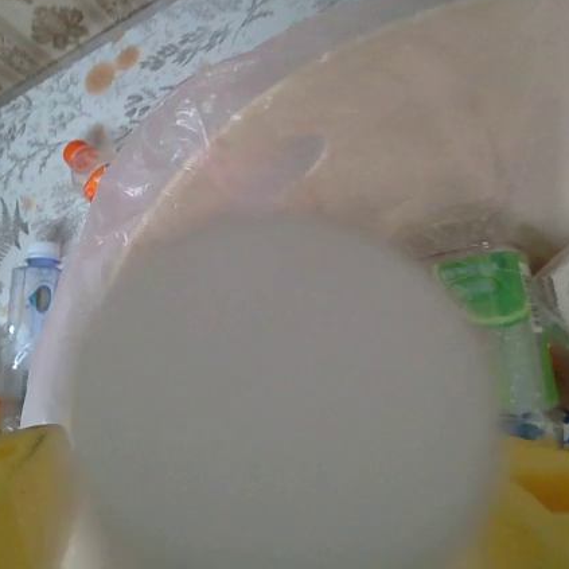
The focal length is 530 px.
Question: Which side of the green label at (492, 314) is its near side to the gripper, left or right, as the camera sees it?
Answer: left

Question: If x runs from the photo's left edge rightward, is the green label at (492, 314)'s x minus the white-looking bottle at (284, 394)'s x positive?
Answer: yes

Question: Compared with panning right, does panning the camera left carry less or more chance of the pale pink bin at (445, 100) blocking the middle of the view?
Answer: less

